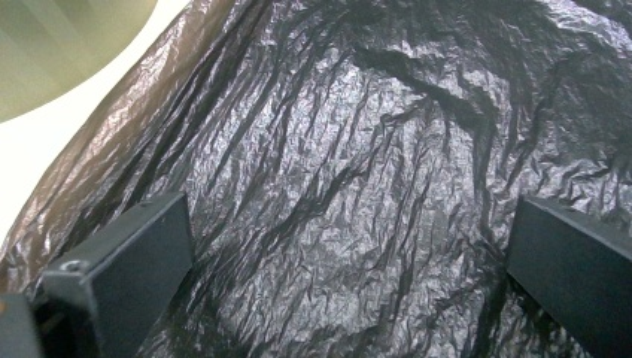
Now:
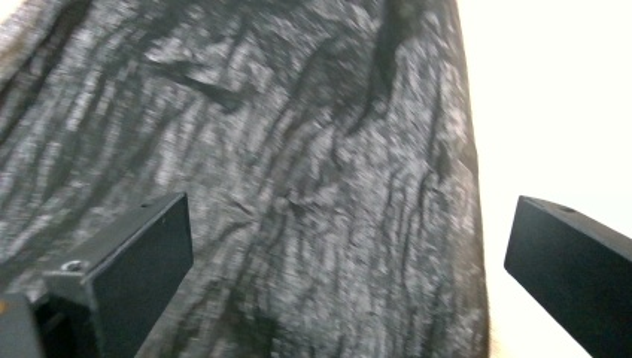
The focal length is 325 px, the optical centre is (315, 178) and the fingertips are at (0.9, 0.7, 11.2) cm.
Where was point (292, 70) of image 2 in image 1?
[530, 85]
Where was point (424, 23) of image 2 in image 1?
out of view
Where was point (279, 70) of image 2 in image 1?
[516, 84]
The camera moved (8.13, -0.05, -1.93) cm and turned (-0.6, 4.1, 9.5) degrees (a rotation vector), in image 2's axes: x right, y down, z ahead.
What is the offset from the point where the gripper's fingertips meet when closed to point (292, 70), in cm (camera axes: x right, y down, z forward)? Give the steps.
Same point in image 1: (530, 85)
Lens distortion: small
With the camera's turn undone = (530, 85) rotated by (0.6, -4.1, -9.5) degrees = (481, 54)
Disparity in x = 481 − 292 = 189 px
Pixels from centre = 481 − 315 = 166 px
Depth = (focal length × move right − pixels from centre × move ahead) ÷ disparity = (325 × 8.13 − 166 × (-1.93)) ÷ 189 = (2642.25 − (-320.38)) ÷ 189 = 2962.63 ÷ 189 = 15.7 cm
Right of the camera = (x − centre x) × depth ÷ focal length = (292 − 315) × 15.7 ÷ 325 = -1.1 cm
Down from the camera = (y − centre y) × depth ÷ focal length = (70 − 178) × 15.7 ÷ 325 = -5.2 cm
From the fingertips = (right, down, depth) − fingertips = (-1.1, -5.2, 15.7) − (0.9, 0.7, 11.2) = (-2.0, -5.9, 4.5) cm
Between the fingers? no
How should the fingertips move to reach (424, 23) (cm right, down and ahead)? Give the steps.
Same point in image 1: out of view, so can't triangulate
Depth ≈ 15.4 cm
Right of the camera = (x − centre x) × depth ÷ focal length = (424 − 315) × 15.4 ÷ 325 = 5.2 cm
Down from the camera = (y − centre y) × depth ÷ focal length = (23 − 178) × 15.4 ÷ 325 = -7.3 cm
From the fingertips = (right, down, depth) − fingertips = (5.2, -7.3, 15.4) − (0.9, 0.7, 11.2) = (4.3, -8.0, 4.2) cm
Between the fingers? no
